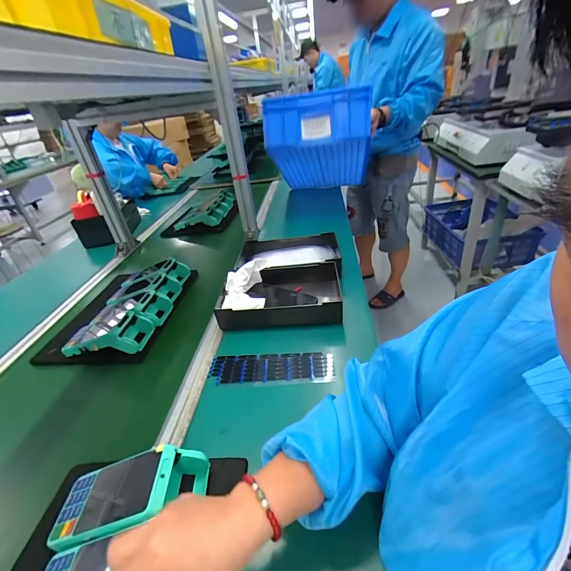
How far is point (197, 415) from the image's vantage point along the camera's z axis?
1.589 ft

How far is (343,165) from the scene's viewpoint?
110.5cm

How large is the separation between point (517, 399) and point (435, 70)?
4.819 feet

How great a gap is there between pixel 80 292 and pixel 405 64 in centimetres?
140.2

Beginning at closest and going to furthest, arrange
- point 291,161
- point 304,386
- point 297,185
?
point 304,386
point 291,161
point 297,185

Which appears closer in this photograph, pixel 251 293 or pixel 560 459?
pixel 560 459

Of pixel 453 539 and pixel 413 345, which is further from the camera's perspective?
pixel 413 345

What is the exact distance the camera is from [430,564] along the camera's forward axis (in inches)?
8.29

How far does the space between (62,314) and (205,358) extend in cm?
49.9

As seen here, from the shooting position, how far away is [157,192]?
1.757 metres

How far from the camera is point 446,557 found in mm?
203

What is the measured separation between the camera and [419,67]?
1.218m

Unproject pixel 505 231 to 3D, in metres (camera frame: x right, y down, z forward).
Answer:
(1.162, -0.286, 1.645)

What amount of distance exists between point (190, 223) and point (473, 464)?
1.132m

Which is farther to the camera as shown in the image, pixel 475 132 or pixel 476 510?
pixel 475 132

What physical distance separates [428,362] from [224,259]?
2.802 feet

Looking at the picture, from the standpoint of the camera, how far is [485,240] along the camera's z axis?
1.642m

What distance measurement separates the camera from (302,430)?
31.7cm

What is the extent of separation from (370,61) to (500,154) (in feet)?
2.559

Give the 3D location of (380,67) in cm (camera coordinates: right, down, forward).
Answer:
(37.9, -87.2, 124.8)

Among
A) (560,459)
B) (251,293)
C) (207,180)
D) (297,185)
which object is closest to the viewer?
(560,459)

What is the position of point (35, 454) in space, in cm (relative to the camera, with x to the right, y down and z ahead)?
(-38.5, 26.0, 47.9)

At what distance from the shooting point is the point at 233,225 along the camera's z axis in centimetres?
115.0
